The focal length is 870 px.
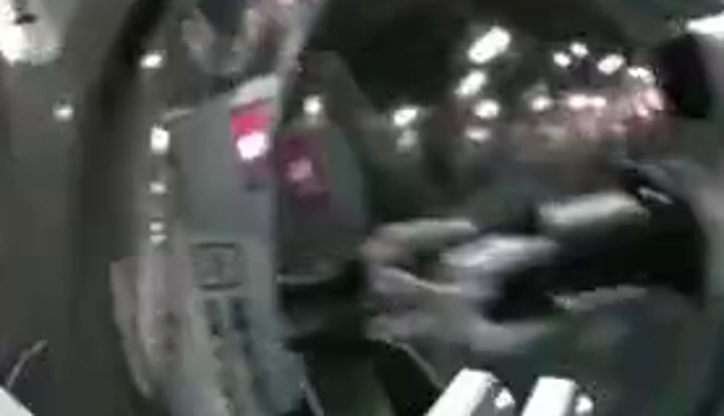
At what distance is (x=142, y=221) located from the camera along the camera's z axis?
53.4cm

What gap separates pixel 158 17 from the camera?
543 millimetres

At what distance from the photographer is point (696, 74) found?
450mm

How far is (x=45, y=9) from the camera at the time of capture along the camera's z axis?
20.41 inches

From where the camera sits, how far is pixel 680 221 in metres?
0.428

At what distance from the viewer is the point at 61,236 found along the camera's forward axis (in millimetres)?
515

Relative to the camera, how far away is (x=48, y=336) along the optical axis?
1.681ft

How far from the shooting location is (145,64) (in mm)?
536

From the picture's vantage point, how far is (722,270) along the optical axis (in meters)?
0.431
